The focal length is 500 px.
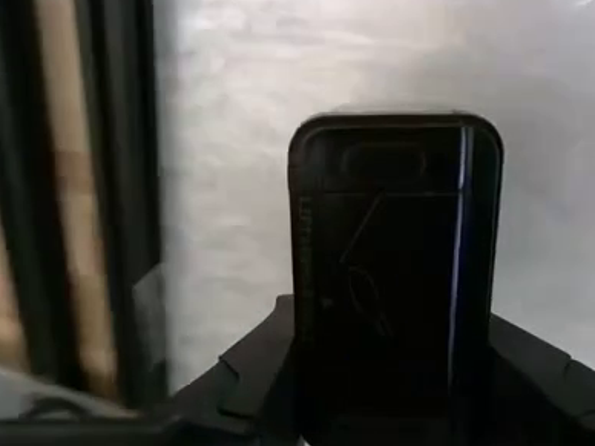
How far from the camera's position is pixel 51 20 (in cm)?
19.9

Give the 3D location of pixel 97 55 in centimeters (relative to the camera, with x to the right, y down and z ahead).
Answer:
(-7.1, -6.0, 18.4)

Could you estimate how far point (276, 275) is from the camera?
0.710 ft

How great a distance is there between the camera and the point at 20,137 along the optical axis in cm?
21.1

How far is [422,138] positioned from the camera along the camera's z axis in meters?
0.07

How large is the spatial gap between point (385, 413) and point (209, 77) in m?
0.15

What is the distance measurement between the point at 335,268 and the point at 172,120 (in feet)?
0.49

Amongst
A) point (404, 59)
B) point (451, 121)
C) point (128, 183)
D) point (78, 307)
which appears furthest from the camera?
point (78, 307)

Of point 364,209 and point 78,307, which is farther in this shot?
point 78,307

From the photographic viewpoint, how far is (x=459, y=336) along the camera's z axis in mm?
75

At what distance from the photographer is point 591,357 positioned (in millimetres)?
179

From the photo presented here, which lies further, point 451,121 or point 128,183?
point 128,183

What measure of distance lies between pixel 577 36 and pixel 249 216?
0.14 meters

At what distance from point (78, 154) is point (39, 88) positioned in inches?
1.16

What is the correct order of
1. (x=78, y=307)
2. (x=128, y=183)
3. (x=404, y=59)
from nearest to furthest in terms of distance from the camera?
(x=404, y=59), (x=128, y=183), (x=78, y=307)

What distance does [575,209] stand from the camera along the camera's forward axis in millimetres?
163

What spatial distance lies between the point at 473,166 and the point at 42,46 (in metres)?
0.19

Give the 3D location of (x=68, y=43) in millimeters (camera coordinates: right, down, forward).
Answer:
(-88, -69, 200)

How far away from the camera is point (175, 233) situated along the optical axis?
228 millimetres

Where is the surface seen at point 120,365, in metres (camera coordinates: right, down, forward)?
(-0.084, 0.068, 0.239)

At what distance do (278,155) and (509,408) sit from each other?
0.466 feet

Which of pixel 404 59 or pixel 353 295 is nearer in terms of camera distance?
pixel 353 295

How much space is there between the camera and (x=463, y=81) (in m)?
0.16
